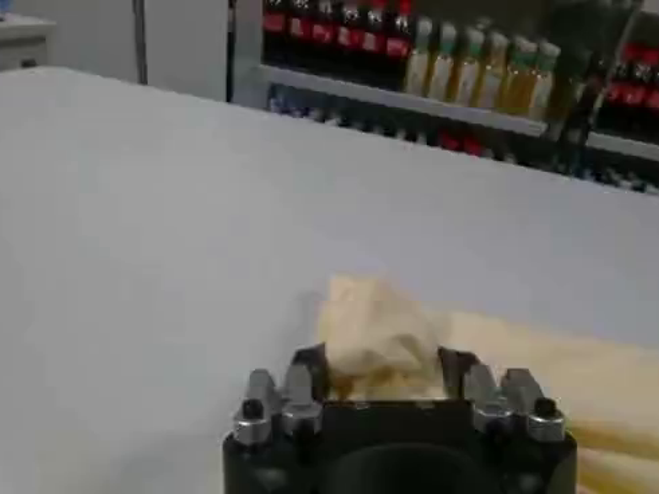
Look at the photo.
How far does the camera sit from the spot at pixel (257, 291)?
0.281m
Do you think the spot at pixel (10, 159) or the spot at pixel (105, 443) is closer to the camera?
the spot at pixel (105, 443)
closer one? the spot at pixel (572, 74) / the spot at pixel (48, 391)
the spot at pixel (48, 391)
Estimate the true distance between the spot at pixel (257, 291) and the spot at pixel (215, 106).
0.414m
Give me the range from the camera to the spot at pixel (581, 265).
0.375m
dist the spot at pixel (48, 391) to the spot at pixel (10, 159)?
0.279m
